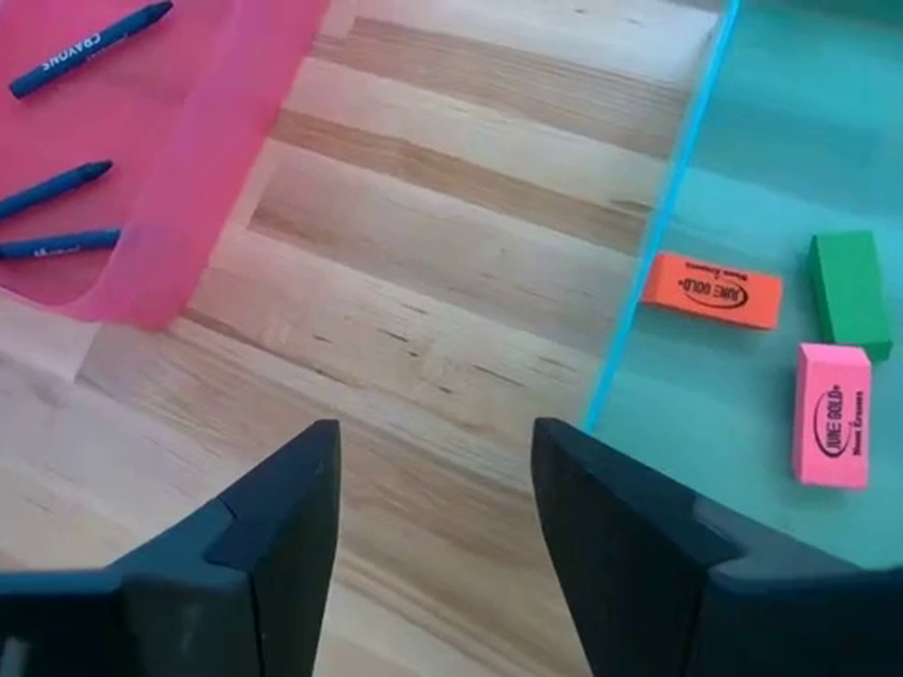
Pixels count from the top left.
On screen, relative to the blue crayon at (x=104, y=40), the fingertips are lower.
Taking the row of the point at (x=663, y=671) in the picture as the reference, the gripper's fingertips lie above it.
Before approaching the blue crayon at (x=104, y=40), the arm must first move 14.7 cm to the left and 8.9 cm up.
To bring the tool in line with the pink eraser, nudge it right.
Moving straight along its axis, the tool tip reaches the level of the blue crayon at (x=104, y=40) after 22.8 cm.
